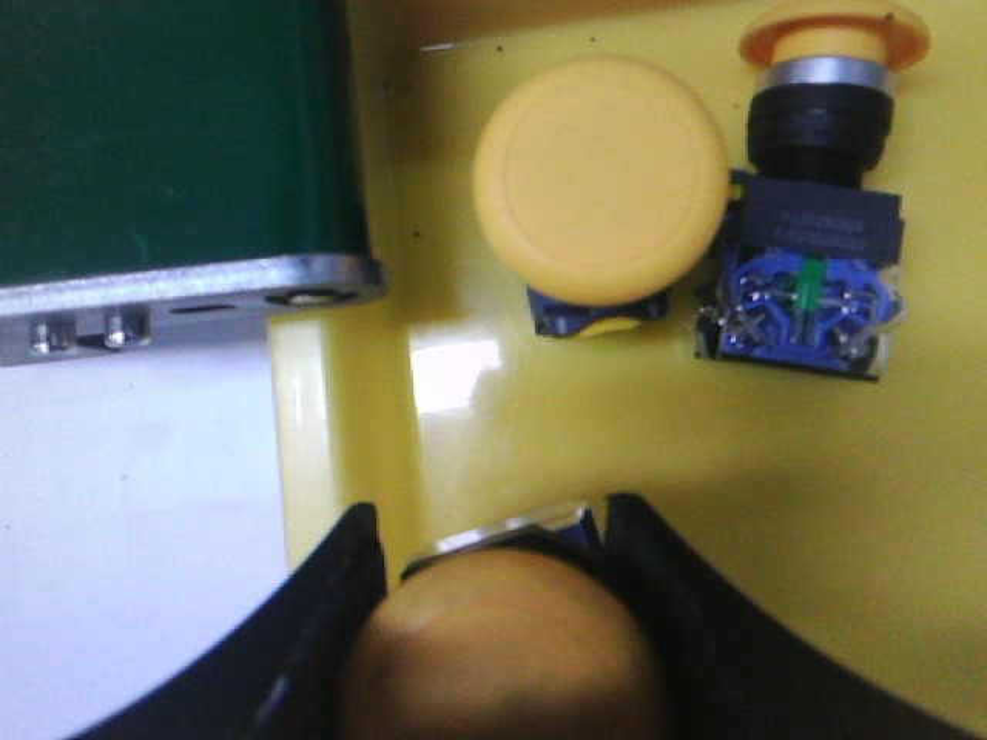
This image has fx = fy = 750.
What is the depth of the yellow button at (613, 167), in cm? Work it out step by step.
Physical size: about 3.7 cm
Opposite edges: (512, 269), (690, 91)
Size in the image = sqrt((690 - 512)^2 + (269 - 91)^2) = 252 px
Depth = focal length * physical size / size in the image = 750 * 3.7 / 252 = 11.0 cm
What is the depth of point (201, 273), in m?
0.123
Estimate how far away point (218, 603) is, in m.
0.191
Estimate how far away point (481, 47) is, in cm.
19.2
